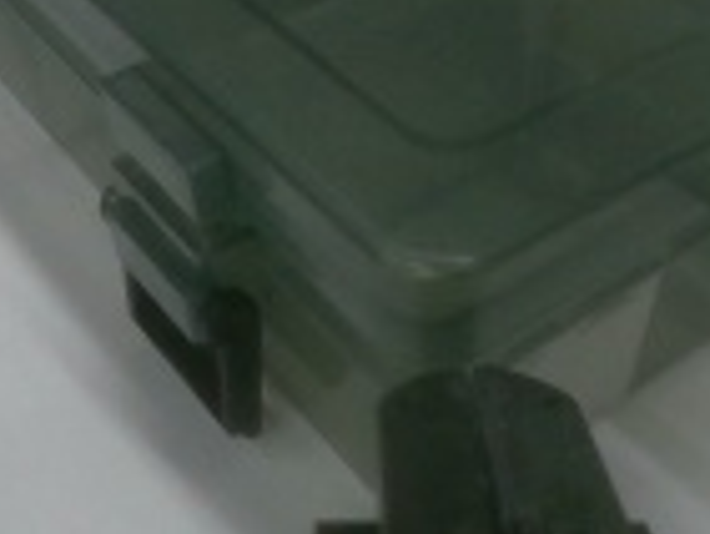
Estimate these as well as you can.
Distance of the box at (x=490, y=12) from the lens? A rough figure will do.
13 cm
Estimate the camera's range to pixel (x=319, y=365). A rough figure will do.
13 cm
Along the viewing direction, how far away is pixel (x=385, y=173)? A rough figure will do.
11 cm
Find the distance between the latch at (x=193, y=299) and the camera. A rough figure will do.
13 cm
i need the depth for pixel (x=556, y=163)
A rough figure will do.
11 cm
For this image, determine the depth of pixel (x=128, y=209). A rough figure will do.
13 cm
Roughly how far is the latch at (x=193, y=299) from the box at (x=490, y=12) in the actual scene? A rough figure will do.
5 cm
I'd like to know the distance between pixel (x=556, y=163) and pixel (x=254, y=400). A rough figure will do.
5 cm
